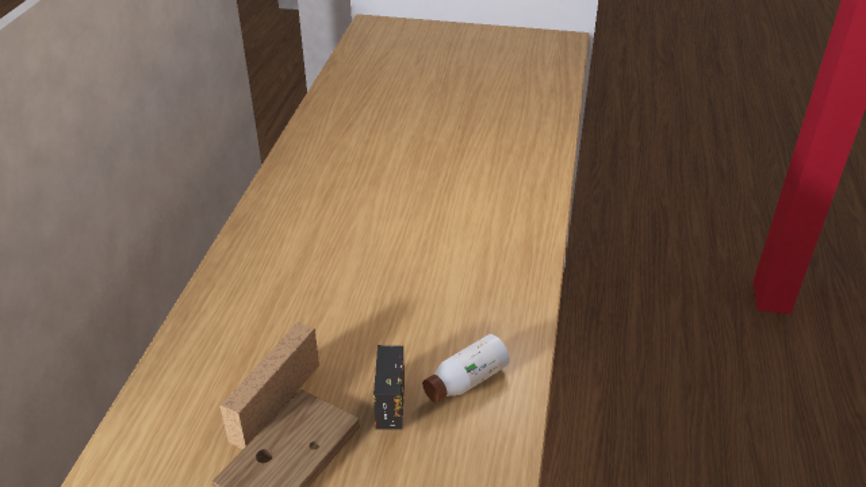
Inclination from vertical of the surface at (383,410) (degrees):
0°
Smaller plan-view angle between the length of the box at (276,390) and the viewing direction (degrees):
27°
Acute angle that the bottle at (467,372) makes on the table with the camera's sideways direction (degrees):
39°
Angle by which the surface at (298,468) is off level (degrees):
0°
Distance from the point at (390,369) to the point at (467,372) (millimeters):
92 mm
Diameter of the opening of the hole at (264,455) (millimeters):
19 mm
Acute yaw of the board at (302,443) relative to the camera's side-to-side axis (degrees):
58°
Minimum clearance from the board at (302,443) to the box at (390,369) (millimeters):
18 mm
